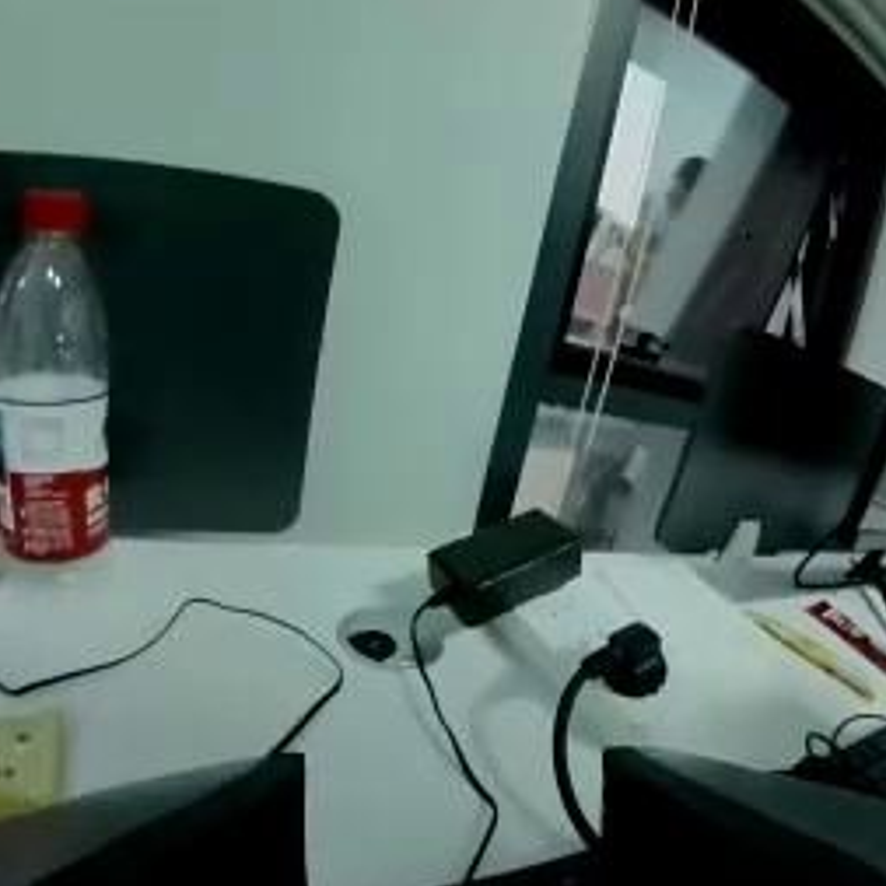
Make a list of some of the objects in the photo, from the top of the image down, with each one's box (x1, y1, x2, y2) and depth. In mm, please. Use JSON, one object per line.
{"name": "black power adapter", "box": [427, 511, 581, 627], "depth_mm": 301}
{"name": "black power plug", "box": [581, 623, 669, 697], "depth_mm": 250}

